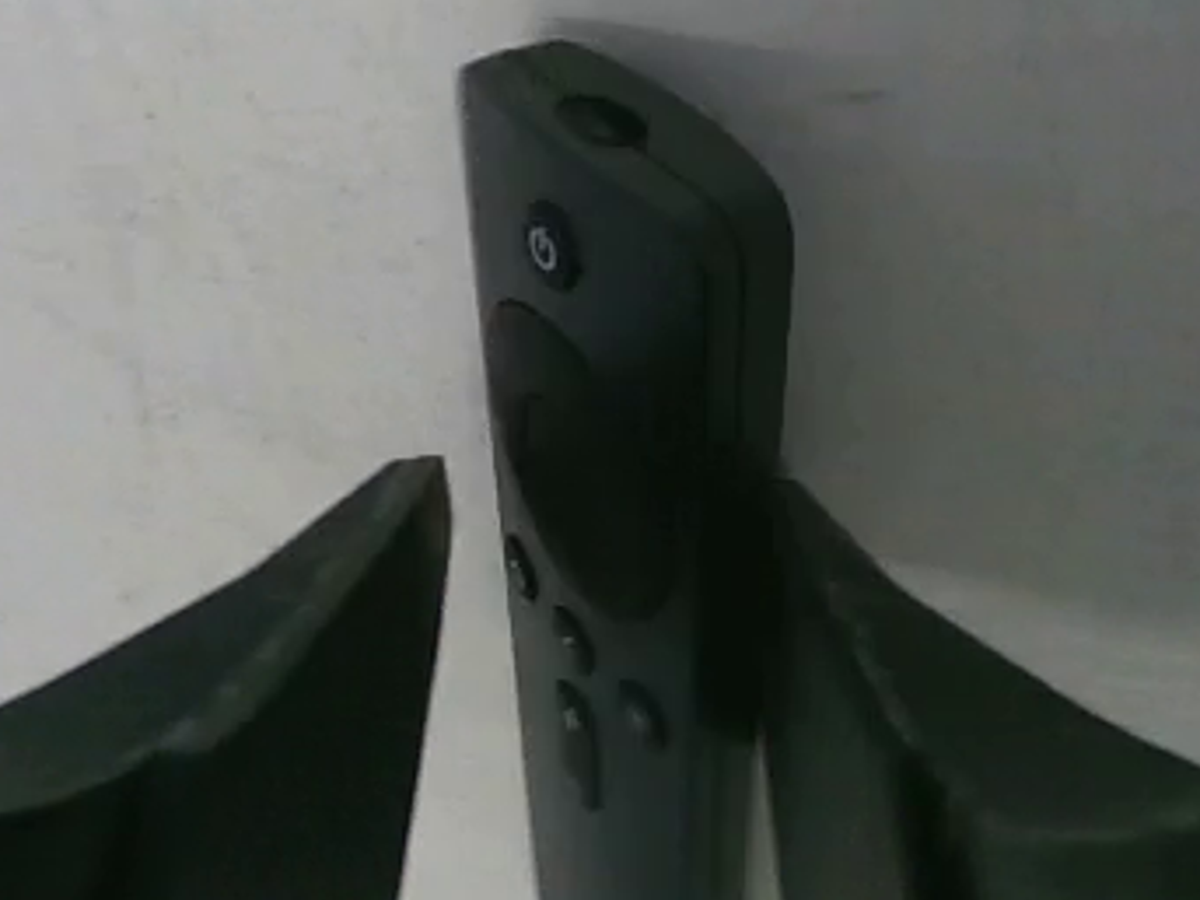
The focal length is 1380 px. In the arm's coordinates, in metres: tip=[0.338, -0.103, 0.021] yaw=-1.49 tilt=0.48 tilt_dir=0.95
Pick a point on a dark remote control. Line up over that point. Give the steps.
Dark remote control: at (634, 250)
Going straight down, the gripper lands at: (594, 503)
Error right in the picture: about 0.010 m
Error up in the picture: about 0.039 m
Picture right, in the arm's axes = (cos(yaw), sin(yaw)) = (cos(-1.49), sin(-1.49)) = (0.081, -0.997)
Picture up, in the arm's axes = (-sin(yaw), cos(yaw)) = (0.997, 0.081)
Move = error right * picture right + error up * picture up = 0.010 * (0.081, -0.997) + 0.039 * (0.997, 0.081) = (0.040, -0.007) m
Goal = tip + move = (0.338, -0.103) + (0.040, -0.007) = (0.378, -0.110) m
Distance to move = sqrt(0.040^2 + (-0.007)^2) = 0.041 m
Lined up before the move (within 0.02 m)? 0.041 >= 0.02, so no
